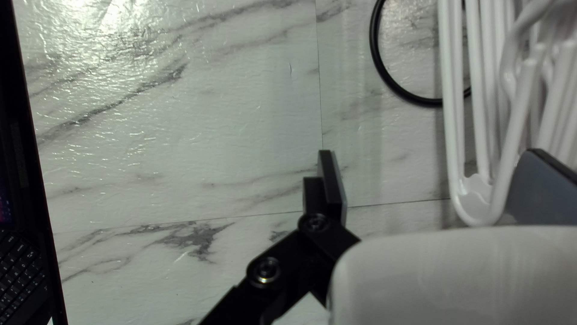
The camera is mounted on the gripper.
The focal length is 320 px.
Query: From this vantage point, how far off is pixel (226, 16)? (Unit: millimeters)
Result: 339 millimeters or so.
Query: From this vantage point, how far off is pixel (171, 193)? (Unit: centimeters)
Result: The camera is 35.5 centimeters from pixel (171, 193).
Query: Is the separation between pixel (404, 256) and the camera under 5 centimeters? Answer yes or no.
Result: No
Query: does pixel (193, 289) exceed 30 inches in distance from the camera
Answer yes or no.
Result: No
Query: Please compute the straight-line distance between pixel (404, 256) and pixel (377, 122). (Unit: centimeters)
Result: roughly 31.8 centimeters
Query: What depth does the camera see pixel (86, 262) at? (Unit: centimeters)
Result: 35.4 centimeters or so.
